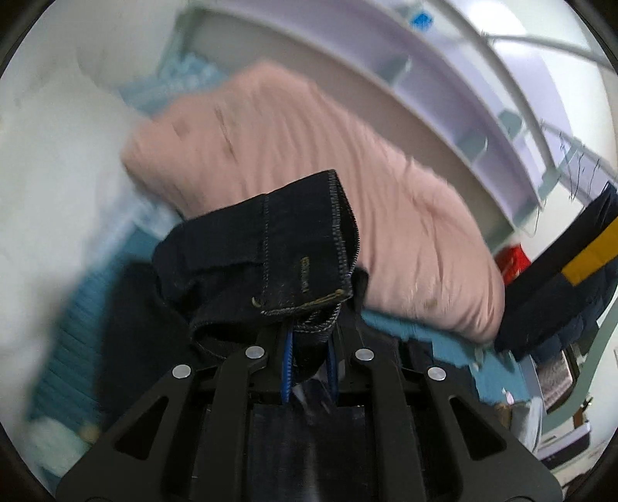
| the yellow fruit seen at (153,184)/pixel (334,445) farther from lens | No yellow fruit in view |
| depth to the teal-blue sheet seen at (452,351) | 21.4 in |
